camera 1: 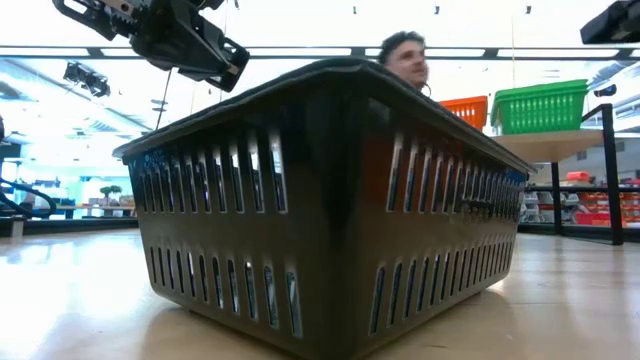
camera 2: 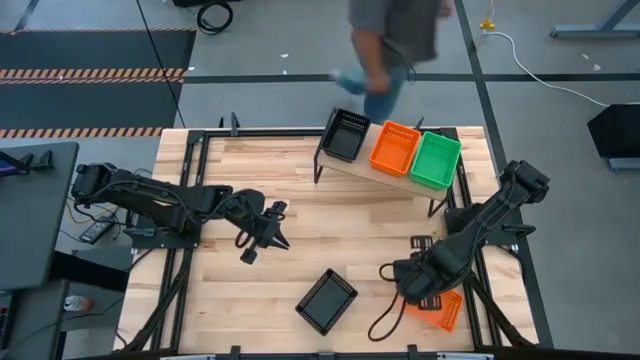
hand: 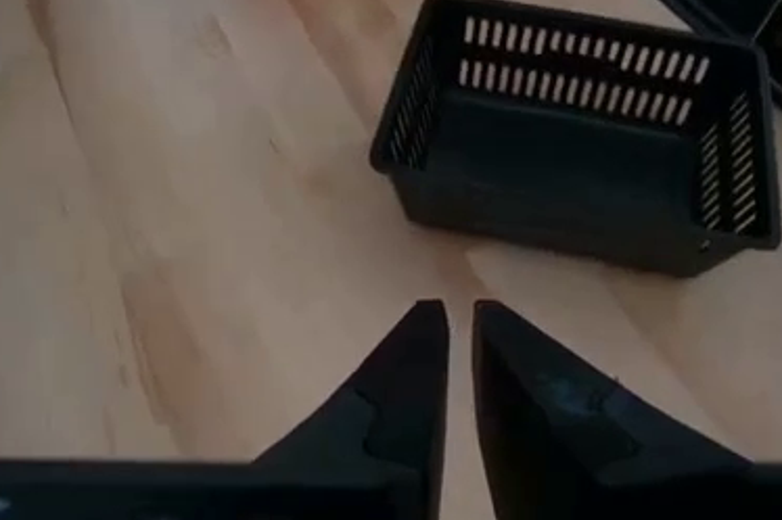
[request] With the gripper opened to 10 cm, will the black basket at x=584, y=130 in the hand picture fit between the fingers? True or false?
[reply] false
